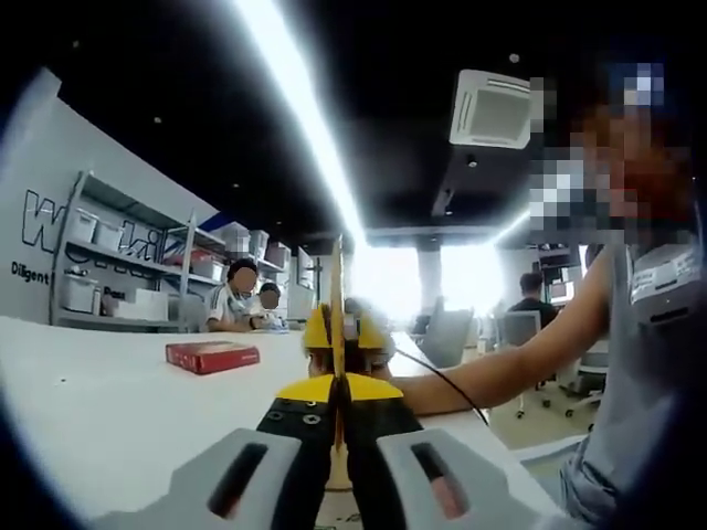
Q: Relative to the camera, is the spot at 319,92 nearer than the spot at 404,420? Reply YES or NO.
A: NO
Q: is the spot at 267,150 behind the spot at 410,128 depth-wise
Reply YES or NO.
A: YES
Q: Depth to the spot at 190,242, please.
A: ~7.4 feet
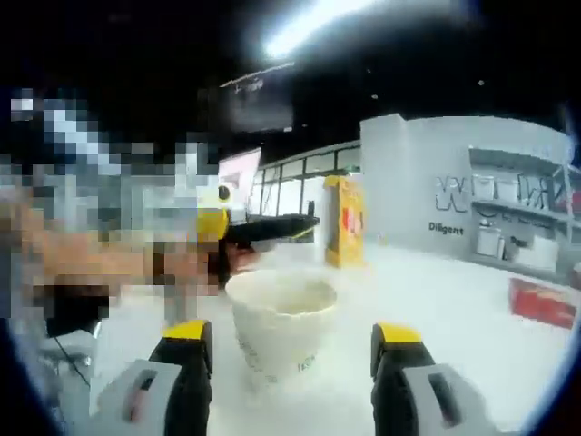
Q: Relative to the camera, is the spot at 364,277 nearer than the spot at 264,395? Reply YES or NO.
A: NO
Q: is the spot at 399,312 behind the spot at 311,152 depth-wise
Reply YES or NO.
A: NO
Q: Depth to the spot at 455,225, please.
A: ~5.8 feet
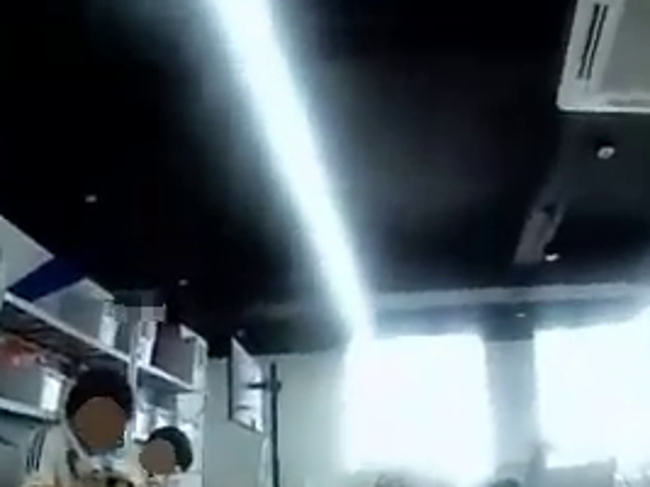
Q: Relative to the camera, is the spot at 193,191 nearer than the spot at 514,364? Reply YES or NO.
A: YES
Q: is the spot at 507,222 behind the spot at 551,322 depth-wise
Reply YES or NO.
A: NO
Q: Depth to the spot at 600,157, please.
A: ~9.6 feet
